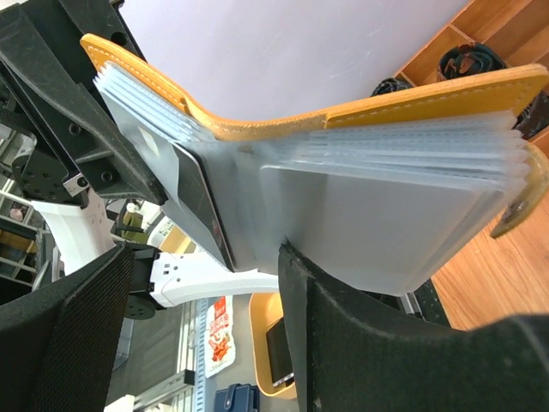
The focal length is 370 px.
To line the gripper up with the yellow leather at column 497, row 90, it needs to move 0.068 m to the right.
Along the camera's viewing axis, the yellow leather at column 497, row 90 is 0.082 m out.
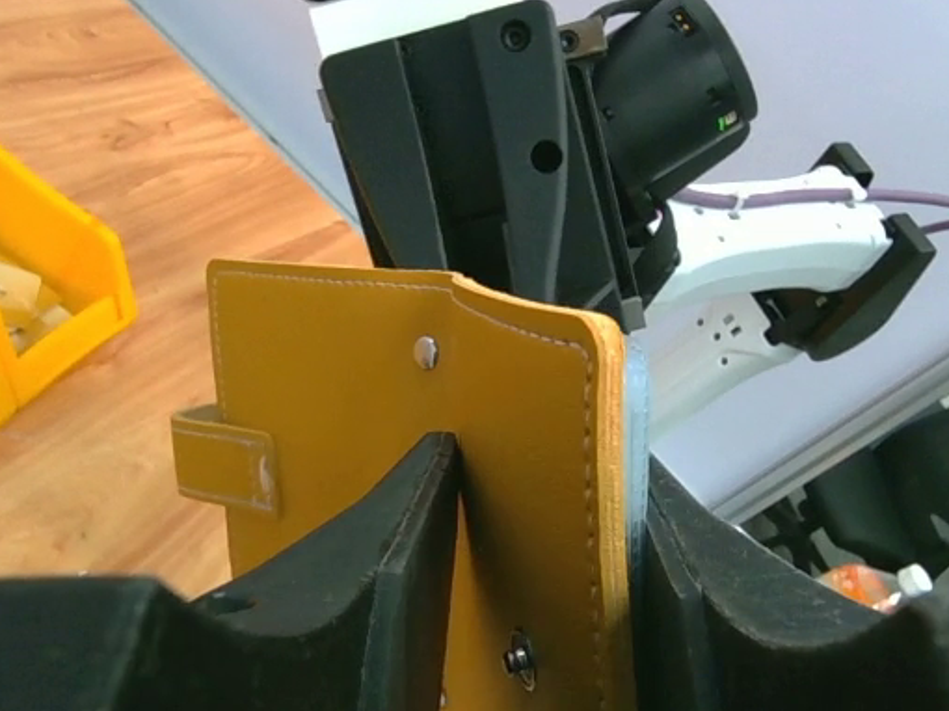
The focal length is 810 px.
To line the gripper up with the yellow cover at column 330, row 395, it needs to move 0.042 m to the left.
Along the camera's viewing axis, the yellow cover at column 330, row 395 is 0.159 m out.
